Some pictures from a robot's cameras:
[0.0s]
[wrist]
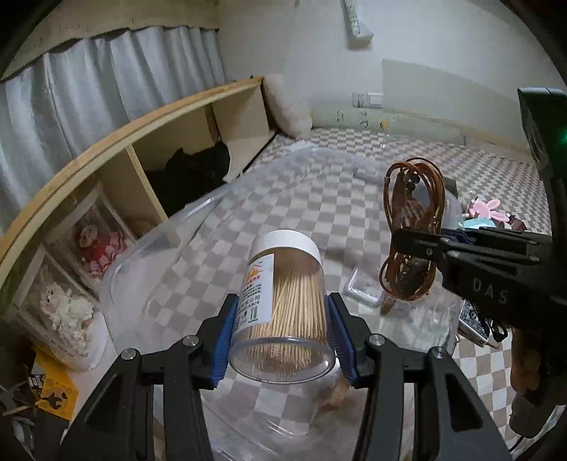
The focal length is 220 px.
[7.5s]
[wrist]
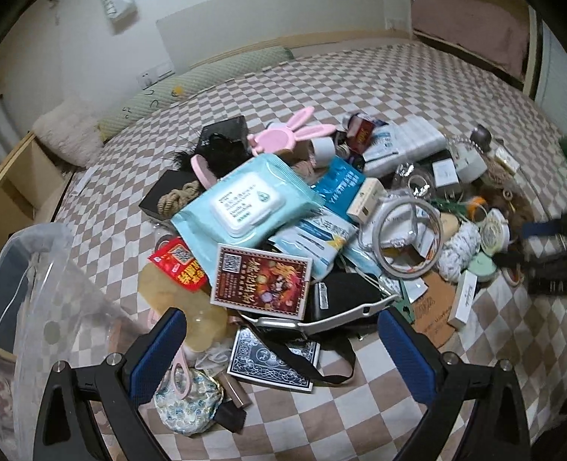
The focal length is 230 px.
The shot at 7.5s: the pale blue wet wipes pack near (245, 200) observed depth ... 0.238 m
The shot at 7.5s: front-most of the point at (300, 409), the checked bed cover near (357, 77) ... The point at (300, 409)
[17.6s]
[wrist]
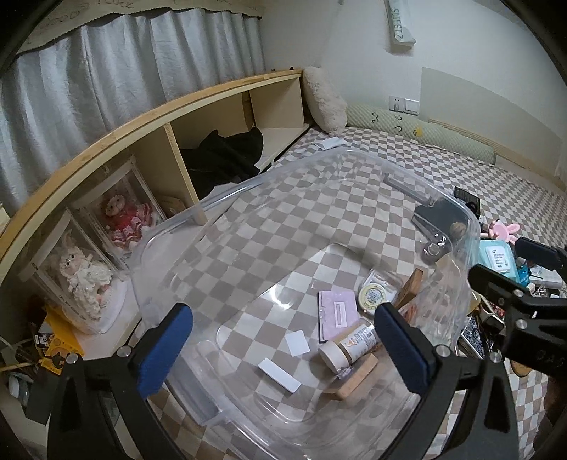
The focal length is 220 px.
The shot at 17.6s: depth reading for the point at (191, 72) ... 0.586 m
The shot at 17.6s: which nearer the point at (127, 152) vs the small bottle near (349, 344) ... The small bottle near (349, 344)
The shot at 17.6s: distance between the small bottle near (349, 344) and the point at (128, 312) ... 0.404 m
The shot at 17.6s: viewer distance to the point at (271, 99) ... 0.826 m
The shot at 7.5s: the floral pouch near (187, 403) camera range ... 0.178 m
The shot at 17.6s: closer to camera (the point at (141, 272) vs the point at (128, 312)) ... The point at (141, 272)
